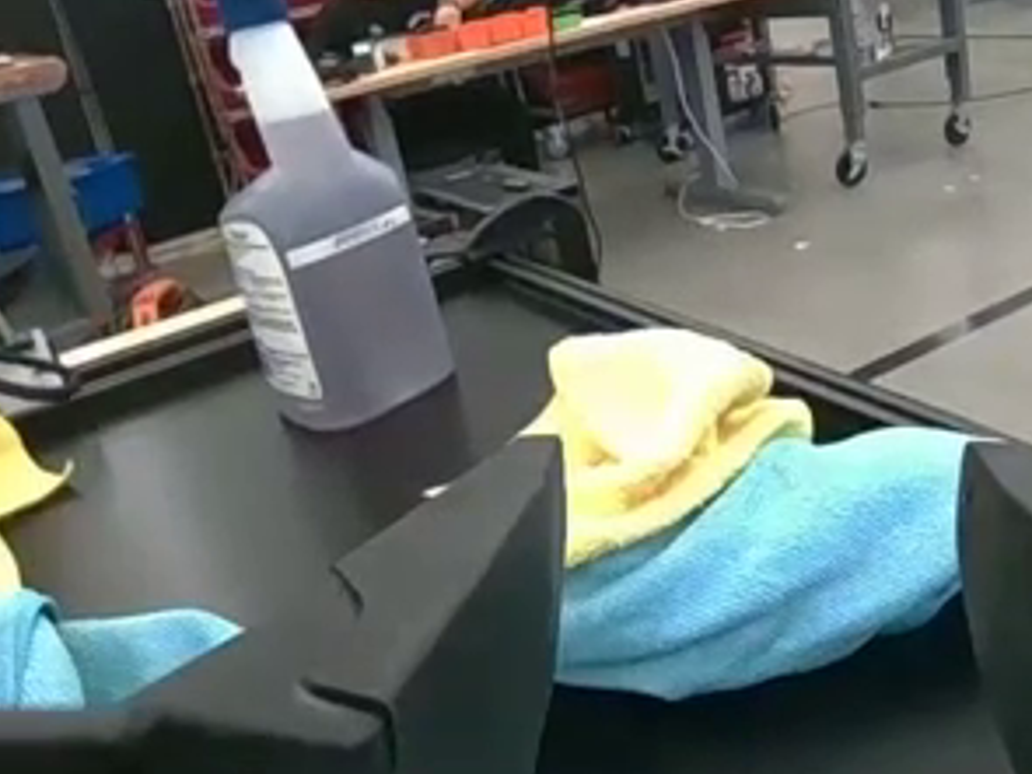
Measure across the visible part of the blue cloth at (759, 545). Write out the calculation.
Real size ≈ 6.1 cm
Endpoints: (742, 474), (791, 671)
Size in the image = √((791 - 742)² + (671 - 474)²) = 203 px
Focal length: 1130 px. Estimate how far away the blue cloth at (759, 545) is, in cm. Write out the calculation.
Depth = focal length × real size / size in the image = 1130 × 6.1 / 203 = 34.0 cm
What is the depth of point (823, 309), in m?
2.993
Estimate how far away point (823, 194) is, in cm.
396.0
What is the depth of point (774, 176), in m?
4.319
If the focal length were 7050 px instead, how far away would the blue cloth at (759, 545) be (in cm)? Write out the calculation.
Depth = focal length × real size / size in the image = 7050 × 6.1 / 203 = 211.8 cm
